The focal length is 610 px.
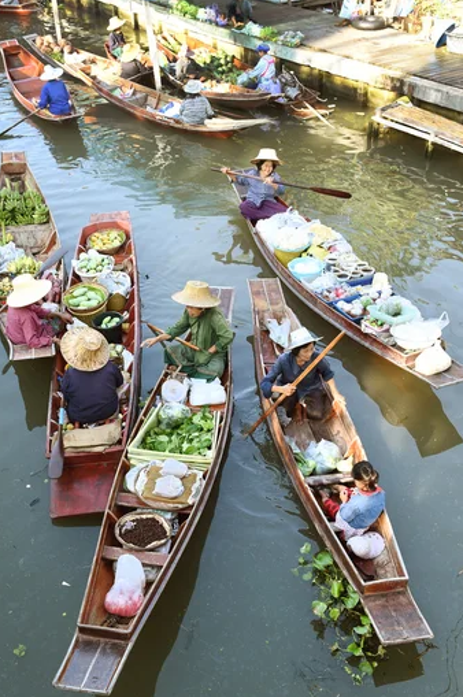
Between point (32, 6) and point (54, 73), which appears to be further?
point (32, 6)

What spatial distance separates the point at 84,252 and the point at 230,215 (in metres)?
3.68

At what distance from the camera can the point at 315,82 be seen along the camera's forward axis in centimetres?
1744

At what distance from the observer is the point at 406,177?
43.1 ft

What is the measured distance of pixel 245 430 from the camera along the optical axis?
732 centimetres

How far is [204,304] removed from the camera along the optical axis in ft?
22.3

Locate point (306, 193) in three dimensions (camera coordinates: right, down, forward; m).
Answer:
(1.52, -3.15, 12.48)

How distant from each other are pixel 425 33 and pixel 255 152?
678cm

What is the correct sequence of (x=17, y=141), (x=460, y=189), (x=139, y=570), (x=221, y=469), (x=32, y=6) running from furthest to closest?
(x=32, y=6)
(x=17, y=141)
(x=460, y=189)
(x=221, y=469)
(x=139, y=570)

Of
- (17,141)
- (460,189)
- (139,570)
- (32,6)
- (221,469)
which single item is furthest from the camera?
(32,6)

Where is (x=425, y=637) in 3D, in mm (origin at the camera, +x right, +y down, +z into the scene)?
(1516, 2261, 4668)

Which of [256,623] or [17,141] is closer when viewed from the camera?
[256,623]

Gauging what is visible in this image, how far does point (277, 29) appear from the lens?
18678 millimetres

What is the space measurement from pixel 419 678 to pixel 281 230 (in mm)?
6580

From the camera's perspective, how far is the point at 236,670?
16.4ft

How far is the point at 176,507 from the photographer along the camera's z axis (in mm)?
5589

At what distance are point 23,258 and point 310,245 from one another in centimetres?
436

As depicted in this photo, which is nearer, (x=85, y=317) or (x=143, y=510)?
(x=143, y=510)

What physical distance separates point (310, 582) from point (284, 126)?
12.6m

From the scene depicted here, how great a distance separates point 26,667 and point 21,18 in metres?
27.4

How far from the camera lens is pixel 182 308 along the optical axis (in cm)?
951

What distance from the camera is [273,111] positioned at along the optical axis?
16.1 m

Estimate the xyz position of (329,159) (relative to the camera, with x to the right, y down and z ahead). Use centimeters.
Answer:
(222, -429, 1393)
